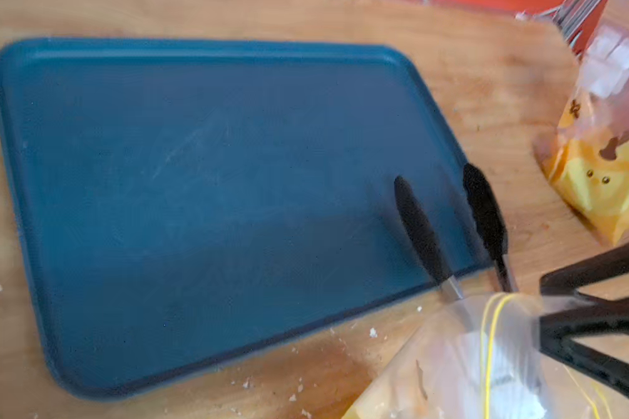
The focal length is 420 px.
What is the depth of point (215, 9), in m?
0.417
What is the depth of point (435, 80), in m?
0.510
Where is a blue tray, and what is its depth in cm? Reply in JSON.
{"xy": [203, 165], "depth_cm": 33.3}
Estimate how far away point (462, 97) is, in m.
0.519
